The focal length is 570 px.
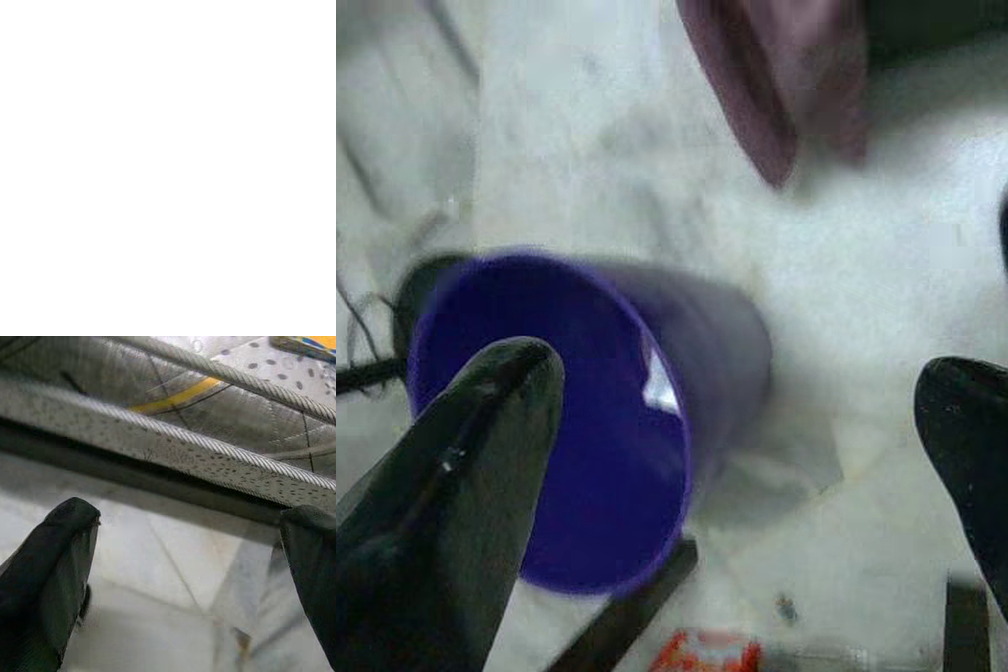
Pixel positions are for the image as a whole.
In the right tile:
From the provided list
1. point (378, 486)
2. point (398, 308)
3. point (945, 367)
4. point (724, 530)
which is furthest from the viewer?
point (398, 308)

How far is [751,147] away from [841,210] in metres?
0.125

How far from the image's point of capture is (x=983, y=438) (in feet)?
0.260

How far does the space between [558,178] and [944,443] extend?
0.737 meters

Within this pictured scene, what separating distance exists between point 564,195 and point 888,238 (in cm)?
41.5

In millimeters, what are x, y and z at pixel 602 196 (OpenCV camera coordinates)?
(-86, -175, 731)

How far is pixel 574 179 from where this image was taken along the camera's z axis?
0.752 metres

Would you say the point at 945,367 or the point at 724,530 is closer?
the point at 945,367

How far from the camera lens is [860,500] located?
62.4 centimetres

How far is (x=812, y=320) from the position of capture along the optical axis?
0.624m

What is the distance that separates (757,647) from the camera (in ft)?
2.293

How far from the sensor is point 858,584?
633 mm

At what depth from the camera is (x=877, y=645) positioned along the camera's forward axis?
626 millimetres

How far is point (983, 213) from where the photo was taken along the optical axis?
1.738 feet

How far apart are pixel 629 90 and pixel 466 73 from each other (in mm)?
313

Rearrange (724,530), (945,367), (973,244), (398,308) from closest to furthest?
(945,367) < (973,244) < (724,530) < (398,308)

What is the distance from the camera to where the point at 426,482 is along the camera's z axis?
0.063 metres

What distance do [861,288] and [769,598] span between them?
1.271 ft

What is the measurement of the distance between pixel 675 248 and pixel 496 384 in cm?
61.4

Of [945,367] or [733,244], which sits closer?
[945,367]

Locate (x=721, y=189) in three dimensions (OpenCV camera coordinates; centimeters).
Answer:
(5.7, -16.5, 64.9)

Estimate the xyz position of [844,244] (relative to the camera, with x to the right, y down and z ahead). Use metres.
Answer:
(0.182, -0.097, 0.596)

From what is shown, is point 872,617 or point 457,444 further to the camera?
point 872,617
